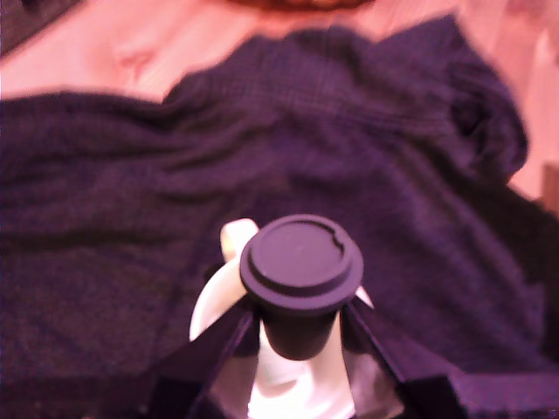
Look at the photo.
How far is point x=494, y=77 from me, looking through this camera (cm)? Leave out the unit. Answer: 33.9
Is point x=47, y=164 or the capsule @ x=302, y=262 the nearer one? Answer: capsule @ x=302, y=262
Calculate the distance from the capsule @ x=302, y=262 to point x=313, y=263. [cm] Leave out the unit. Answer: 0.3
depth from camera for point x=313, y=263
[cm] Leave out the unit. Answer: 11.2
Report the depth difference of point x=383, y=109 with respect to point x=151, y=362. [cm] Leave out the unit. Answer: 6.4
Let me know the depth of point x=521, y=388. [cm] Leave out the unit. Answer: 5.3
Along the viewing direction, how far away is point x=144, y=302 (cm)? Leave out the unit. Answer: 24.5
